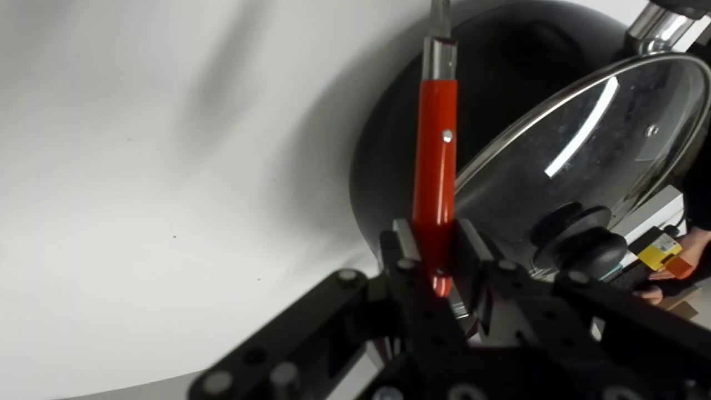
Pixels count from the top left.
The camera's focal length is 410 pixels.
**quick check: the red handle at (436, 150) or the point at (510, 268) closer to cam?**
The nearer one is the point at (510, 268).

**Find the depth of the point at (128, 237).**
That's 278 mm.

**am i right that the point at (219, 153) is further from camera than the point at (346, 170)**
no

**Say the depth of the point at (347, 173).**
Maybe 332 mm.

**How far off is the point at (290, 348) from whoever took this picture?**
Roughly 91 mm.

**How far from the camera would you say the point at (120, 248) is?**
It's 282 mm away.

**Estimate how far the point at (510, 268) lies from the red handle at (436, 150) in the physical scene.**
Roughly 52 mm in a straight line.

